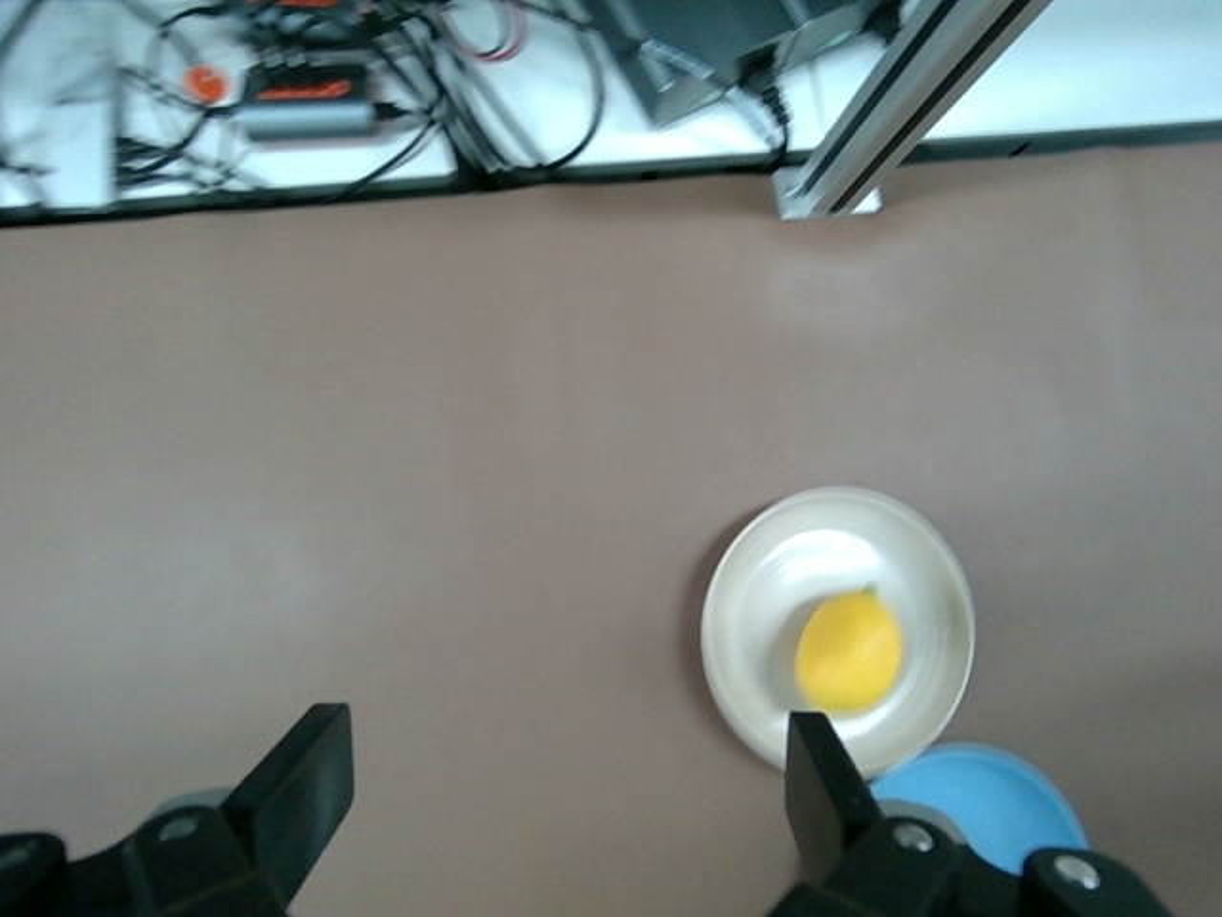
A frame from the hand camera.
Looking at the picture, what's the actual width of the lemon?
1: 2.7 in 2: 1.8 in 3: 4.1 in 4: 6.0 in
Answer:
1
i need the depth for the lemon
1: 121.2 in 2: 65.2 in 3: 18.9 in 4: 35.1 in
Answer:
3
